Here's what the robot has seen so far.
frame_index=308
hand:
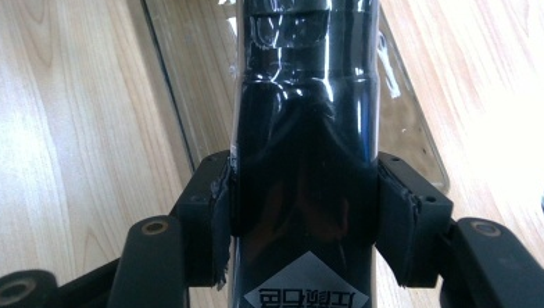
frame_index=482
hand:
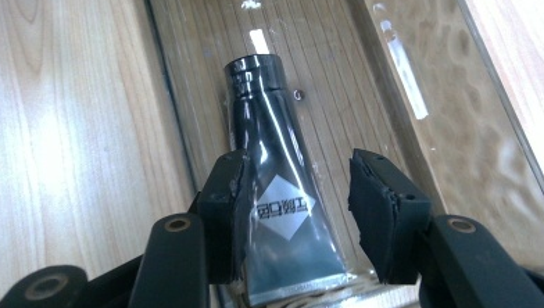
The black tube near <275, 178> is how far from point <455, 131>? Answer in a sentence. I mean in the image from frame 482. distance from point <455, 131> to the black tube near <275, 178> is roughly 11.4 centimetres
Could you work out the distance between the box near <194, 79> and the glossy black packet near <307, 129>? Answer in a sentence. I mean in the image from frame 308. Taking depth into account, the box near <194, 79> and the glossy black packet near <307, 129> are 21.2 centimetres apart.
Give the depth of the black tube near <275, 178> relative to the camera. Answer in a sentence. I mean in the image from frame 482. The camera's distance to the black tube near <275, 178> comes out to 17.3 centimetres.
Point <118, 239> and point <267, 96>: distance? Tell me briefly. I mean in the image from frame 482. distance from point <118, 239> to point <267, 96> is roughly 12.9 centimetres
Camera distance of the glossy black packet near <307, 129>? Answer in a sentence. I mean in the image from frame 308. Along the camera's viewing axis, the glossy black packet near <307, 129> is 7.2 centimetres out.
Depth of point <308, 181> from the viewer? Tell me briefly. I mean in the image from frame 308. The depth of point <308, 181> is 7.3 centimetres.
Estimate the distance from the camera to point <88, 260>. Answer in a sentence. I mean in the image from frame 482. Judging by eye, point <88, 260> is 18.6 centimetres from the camera.
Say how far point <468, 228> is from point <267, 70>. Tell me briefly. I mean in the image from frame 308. Straight-line distance, point <468, 228> to point <267, 70>: 5.8 centimetres.
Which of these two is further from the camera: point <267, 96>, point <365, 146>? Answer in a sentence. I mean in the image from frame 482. Of point <267, 96> and point <365, 146>, the more distant from the viewpoint is point <365, 146>.
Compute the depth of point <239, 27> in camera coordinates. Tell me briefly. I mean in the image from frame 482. The z-distance from the camera to point <239, 27> is 22.4 centimetres.
